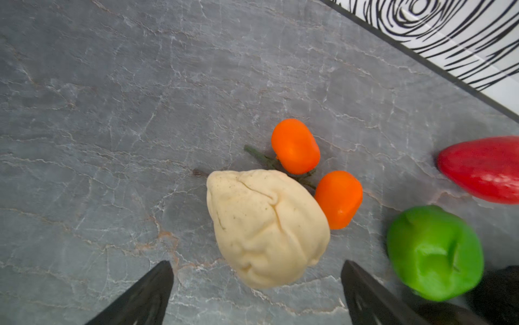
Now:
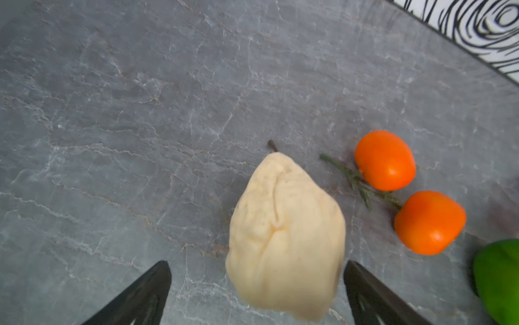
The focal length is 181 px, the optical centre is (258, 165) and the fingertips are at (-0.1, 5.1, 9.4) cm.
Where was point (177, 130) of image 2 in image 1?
[95, 134]
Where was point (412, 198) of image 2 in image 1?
[323, 179]
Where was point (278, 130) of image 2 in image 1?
[202, 126]
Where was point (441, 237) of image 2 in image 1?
[343, 211]
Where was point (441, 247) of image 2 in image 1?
[345, 221]
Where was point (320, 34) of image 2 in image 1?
[244, 30]
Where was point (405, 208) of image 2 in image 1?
[318, 188]
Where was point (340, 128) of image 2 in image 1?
[265, 119]
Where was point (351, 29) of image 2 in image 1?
[275, 23]
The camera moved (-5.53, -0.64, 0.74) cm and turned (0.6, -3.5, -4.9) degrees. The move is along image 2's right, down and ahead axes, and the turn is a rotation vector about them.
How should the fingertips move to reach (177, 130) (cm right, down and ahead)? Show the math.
In image 1: (95, 134)
Lens distortion: small
Without the rotation = (95, 134) rotated by (-0.6, 3.5, 4.9) degrees = (117, 125)
Parallax in x = 117 - 177 = -60 px
Pixels from centre = 117 - 258 = -141 px
Depth = (focal length · move right - pixels from centre · move ahead) / parallax = (181 · (-5.53) - (-141) · 0.74) / (-60) = (-1000.93 - (-104.34)) / (-60) = -896.59 / (-60) = 14.9 cm
Right of the camera ≈ -6.6 cm
Down from the camera ≈ -2.7 cm
Offset = (right, down, depth) - fingertips = (-6.6, -2.7, 14.9) - (-0.1, 5.1, 9.4) = (-6.5, -7.8, 5.5) cm
Between the fingers? no
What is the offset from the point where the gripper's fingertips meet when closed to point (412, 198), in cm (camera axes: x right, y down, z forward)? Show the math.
In image 1: (323, 179)
Lens distortion: small
Without the rotation = (323, 179) rotated by (-0.6, 3.5, 4.9) degrees = (334, 187)
Parallax in x = 334 - 412 = -78 px
Pixels from centre = 334 - 258 = 76 px
Depth = (focal length · move right - pixels from centre · move ahead) / parallax = (181 · (-5.53) - 76 · 0.74) / (-78) = (-1000.93 - 56.24) / (-78) = -1057.17 / (-78) = 13.6 cm
Right of the camera ≈ 11.6 cm
Down from the camera ≈ 2.3 cm
Offset = (right, down, depth) - fingertips = (11.6, 2.3, 13.6) - (-0.1, 5.1, 9.4) = (11.7, -2.8, 4.2) cm
Between the fingers? no
